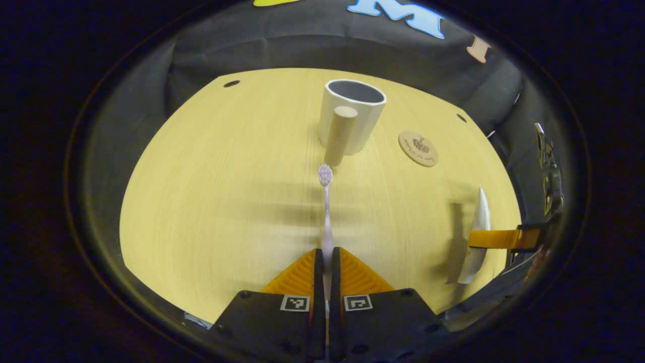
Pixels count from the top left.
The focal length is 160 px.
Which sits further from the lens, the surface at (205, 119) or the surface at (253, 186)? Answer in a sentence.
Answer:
That would be the surface at (205, 119).
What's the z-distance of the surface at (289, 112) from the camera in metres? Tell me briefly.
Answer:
Roughly 0.279 m.
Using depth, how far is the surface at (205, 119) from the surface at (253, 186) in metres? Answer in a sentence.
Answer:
My estimate is 0.249 m.
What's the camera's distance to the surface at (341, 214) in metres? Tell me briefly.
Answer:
0.197 m from the camera.
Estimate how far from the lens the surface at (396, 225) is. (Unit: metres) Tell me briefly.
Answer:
About 0.197 m from the camera.
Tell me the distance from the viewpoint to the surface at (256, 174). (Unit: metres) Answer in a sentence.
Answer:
Its depth is about 0.208 m.
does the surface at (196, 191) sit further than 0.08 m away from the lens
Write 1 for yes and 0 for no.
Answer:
1
